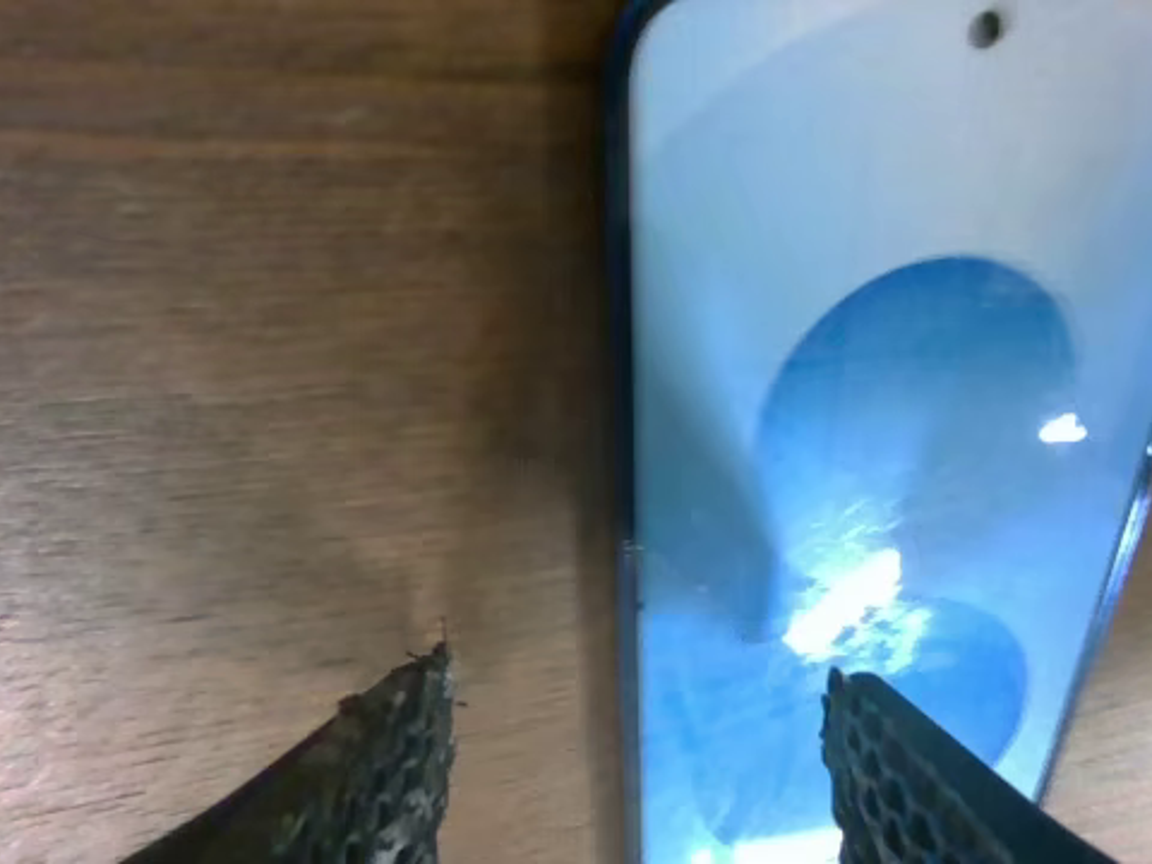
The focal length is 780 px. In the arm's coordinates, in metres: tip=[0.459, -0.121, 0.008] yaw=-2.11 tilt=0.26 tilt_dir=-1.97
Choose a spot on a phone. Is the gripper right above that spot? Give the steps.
Phone: pixel (927, 178)
Where the gripper would land: (627, 653)
Error right in the image ≈ 0.031 m
Error up in the image ≈ 0.061 m
Image right, in the arm's axes = (cos(yaw), sin(yaw)) = (cos(-2.11), sin(-2.11)) = (-0.513, -0.858)
Image up, in the arm's axes = (-sin(yaw), cos(yaw)) = (0.858, -0.513)
Move = error right × image right + error up × image up = 0.031 × (-0.513, -0.858) + 0.061 × (0.858, -0.513) = (0.036, -0.058) m
New position = tip + move = (0.459, -0.121) + (0.036, -0.058) = (0.495, -0.179) m
Length of the move = √(0.036² + (-0.058)²) = 0.068 m
Lined up (within 0.02 m)? 0.068 ≥ 0.02, so no
